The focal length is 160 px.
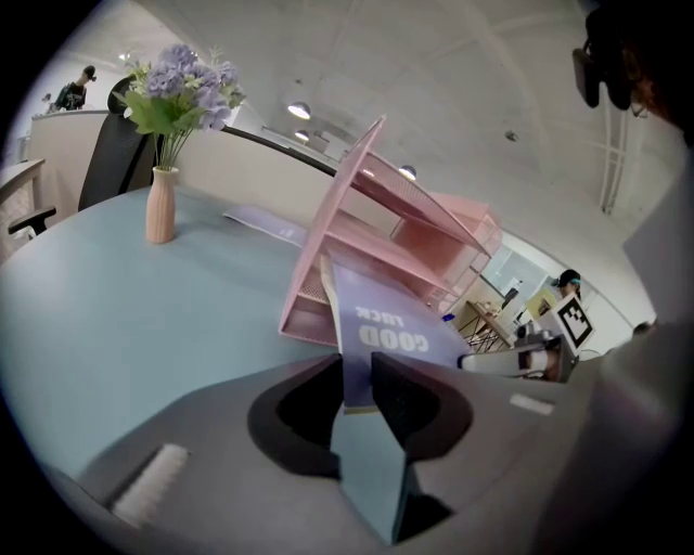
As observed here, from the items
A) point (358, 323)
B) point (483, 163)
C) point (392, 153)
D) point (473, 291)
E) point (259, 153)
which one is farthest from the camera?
point (392, 153)

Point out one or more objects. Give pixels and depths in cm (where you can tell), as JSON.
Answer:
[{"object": "organizer", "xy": [369, 234]}, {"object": "cover", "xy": [389, 336], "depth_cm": 13.7}]

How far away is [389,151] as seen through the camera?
14.358 ft

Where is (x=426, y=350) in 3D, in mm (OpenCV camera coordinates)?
(79, 78, 147)

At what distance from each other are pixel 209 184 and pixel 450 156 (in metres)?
4.891

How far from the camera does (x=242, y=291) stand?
23.2 centimetres

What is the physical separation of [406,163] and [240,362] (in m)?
6.000

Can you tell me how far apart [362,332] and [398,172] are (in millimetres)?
140

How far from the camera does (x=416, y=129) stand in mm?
2976

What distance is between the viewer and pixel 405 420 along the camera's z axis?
0.220ft

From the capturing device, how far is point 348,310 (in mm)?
137

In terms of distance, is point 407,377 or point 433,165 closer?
point 407,377

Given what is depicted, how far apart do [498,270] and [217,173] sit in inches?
224.57

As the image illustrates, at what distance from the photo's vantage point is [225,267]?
24.9cm

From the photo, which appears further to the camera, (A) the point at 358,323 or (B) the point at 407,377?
(A) the point at 358,323

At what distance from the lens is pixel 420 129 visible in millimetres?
2916

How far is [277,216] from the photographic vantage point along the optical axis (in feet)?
1.884

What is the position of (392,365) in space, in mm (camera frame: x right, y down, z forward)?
(25, 53, 85)
